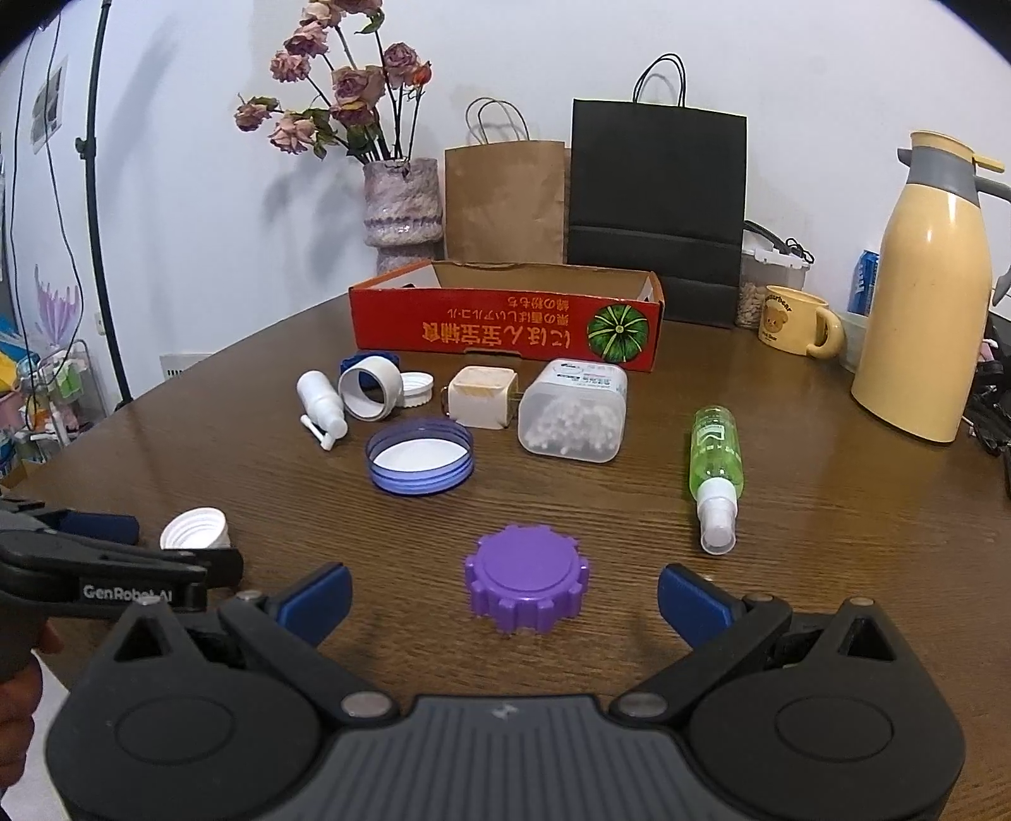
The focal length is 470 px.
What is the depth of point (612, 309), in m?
0.42
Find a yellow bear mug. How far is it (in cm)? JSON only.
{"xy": [795, 317], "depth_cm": 51.2}
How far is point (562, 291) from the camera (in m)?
0.63
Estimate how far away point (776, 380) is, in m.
0.45
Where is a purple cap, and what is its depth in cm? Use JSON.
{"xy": [524, 577], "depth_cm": 18.8}
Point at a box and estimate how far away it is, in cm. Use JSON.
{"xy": [535, 312], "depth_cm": 43.7}
